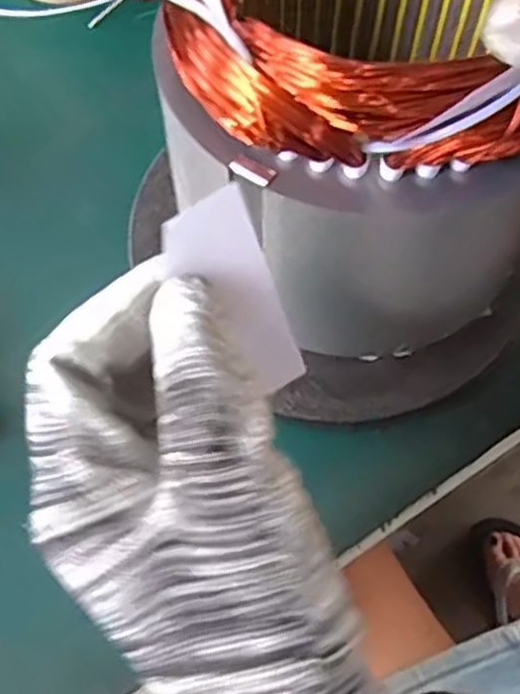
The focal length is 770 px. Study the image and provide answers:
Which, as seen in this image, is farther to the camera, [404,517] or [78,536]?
[404,517]

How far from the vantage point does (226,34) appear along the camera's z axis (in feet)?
0.711

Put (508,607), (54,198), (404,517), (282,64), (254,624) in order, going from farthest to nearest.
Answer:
(508,607), (54,198), (404,517), (282,64), (254,624)

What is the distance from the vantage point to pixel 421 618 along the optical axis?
562 millimetres

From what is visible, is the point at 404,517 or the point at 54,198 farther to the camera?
the point at 54,198

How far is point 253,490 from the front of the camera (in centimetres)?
16.9

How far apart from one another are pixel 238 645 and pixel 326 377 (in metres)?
0.196

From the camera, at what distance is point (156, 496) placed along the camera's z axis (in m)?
0.178

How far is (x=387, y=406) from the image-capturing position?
1.127ft

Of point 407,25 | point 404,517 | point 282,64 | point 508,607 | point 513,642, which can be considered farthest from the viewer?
point 508,607

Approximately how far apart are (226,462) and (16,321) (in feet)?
0.773

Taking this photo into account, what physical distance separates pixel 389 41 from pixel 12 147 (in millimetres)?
221

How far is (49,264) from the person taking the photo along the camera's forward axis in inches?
15.40

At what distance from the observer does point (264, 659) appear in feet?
0.541

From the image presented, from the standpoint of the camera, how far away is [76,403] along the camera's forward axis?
185mm

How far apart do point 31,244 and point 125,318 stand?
0.227 m

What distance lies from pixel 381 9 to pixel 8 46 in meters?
0.246

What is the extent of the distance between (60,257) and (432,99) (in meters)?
0.237

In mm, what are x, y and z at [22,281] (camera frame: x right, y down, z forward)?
(-122, -34, 385)

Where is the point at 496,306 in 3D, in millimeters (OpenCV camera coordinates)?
(110, -19, 364)

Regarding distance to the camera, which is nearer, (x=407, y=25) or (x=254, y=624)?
(x=254, y=624)

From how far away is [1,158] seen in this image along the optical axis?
420 millimetres

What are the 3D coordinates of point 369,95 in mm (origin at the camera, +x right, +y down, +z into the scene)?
(31, -71, 215)
